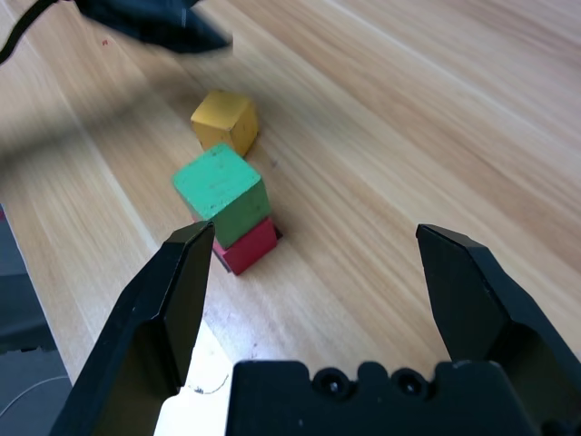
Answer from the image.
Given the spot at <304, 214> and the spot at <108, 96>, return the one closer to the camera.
spot at <304, 214>
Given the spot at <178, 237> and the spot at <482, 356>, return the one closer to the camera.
spot at <482, 356>
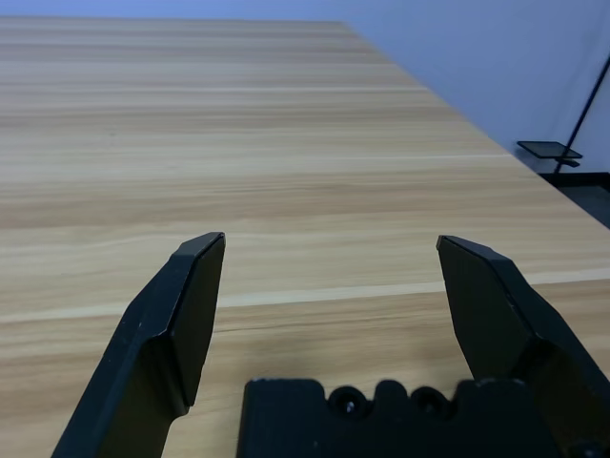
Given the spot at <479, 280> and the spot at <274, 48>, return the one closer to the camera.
spot at <479, 280>
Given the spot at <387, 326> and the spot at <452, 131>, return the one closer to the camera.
spot at <387, 326>
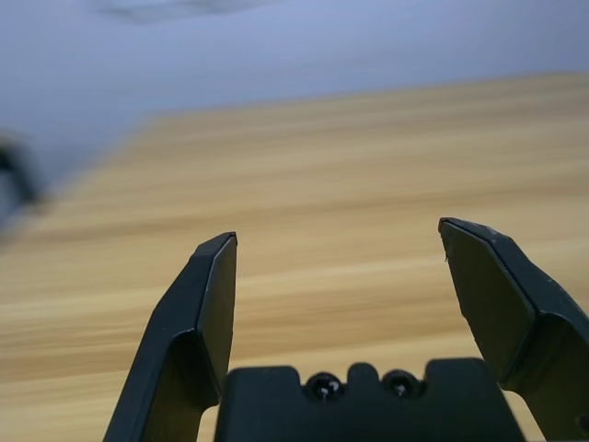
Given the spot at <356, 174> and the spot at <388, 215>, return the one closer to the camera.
spot at <388, 215>
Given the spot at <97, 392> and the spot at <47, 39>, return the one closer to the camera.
spot at <97, 392>
